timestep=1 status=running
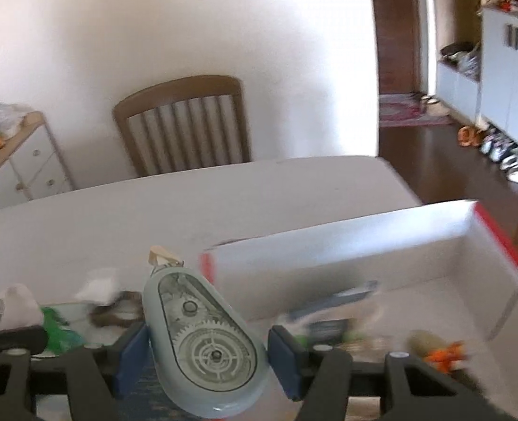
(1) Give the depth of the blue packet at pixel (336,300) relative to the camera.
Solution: Around 29.2 cm
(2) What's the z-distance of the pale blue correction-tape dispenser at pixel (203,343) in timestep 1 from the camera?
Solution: Around 12.8 cm
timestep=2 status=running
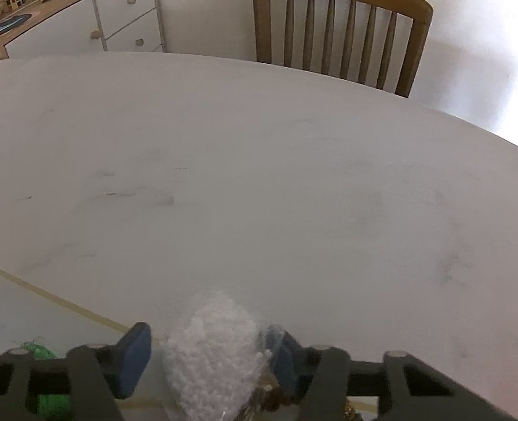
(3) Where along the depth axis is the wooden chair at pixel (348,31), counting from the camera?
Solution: Around 83.4 cm
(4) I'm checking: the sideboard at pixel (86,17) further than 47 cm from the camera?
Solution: Yes
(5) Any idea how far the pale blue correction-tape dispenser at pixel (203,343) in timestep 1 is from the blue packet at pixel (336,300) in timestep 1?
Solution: Around 18.8 cm
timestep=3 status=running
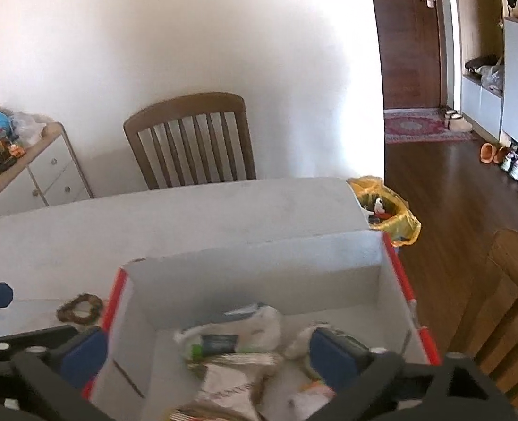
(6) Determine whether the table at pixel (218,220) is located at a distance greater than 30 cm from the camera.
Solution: Yes
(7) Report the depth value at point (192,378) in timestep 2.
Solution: Around 12.1 cm
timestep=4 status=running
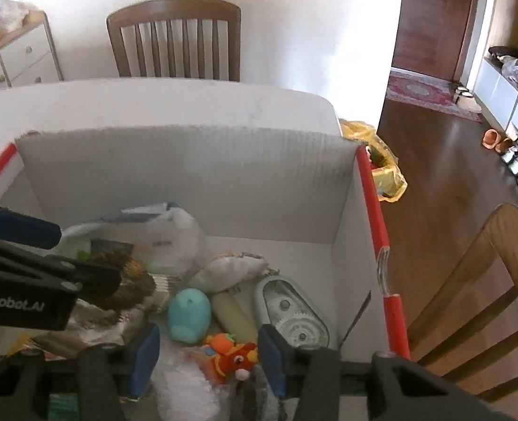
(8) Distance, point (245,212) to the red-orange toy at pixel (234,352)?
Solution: Around 11.7 cm
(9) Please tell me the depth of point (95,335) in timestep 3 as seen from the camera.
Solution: Around 10.5 cm
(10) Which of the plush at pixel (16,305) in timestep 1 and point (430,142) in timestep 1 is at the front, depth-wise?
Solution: The plush at pixel (16,305) in timestep 1
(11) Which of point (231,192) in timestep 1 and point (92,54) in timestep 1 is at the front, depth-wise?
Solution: Point (231,192) in timestep 1
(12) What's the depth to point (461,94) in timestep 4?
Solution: Around 225.3 cm
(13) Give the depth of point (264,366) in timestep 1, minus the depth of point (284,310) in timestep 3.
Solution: -26.6 cm
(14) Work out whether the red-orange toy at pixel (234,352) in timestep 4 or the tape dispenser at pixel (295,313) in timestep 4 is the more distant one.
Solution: The tape dispenser
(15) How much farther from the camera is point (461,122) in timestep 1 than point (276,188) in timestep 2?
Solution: 212.6 cm
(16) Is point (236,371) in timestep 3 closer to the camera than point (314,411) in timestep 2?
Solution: No
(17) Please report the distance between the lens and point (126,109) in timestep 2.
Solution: Around 29.9 cm
